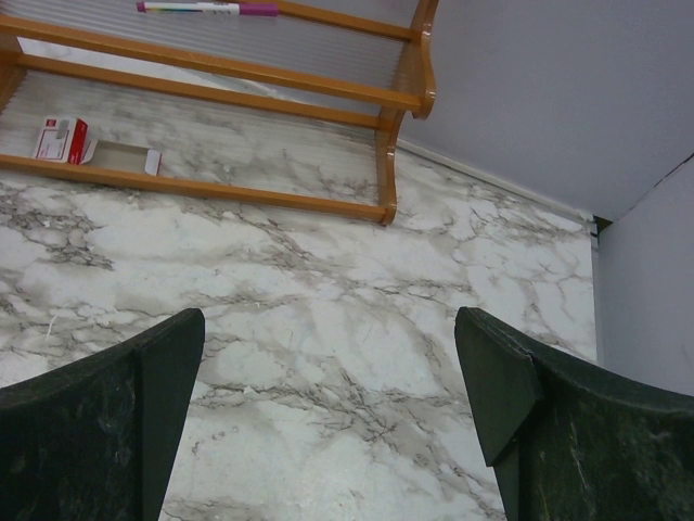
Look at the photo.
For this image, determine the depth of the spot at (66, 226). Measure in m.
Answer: 0.451 metres
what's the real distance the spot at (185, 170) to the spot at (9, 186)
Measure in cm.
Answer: 18.4 centimetres
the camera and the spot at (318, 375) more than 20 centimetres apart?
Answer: Yes
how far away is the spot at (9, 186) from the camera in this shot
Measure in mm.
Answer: 460 millimetres
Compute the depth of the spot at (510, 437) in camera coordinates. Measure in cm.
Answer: 10.2 centimetres
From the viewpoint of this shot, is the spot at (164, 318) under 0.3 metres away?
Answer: No
